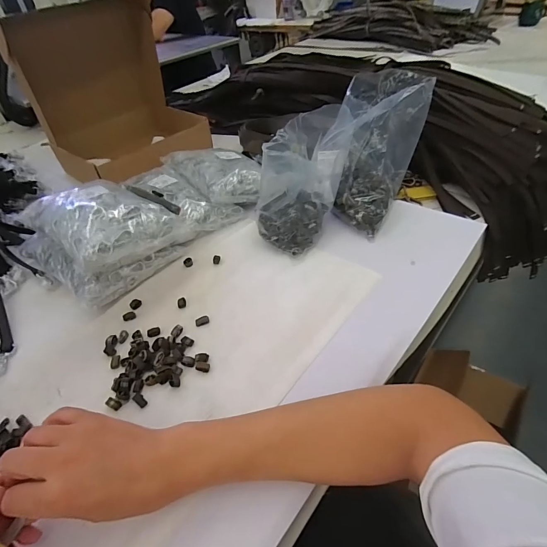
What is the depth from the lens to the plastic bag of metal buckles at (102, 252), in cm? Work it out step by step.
Edge pixels: (21, 246), (183, 246)
Actual span parallel to the image plane ≈ 28.0 cm
Apparent span = 183 − 21 = 162 px
Focal length ≈ 330 px
Depth = focal length × actual span ÷ apparent span = 330 × 28.0 ÷ 162 = 57.0 cm
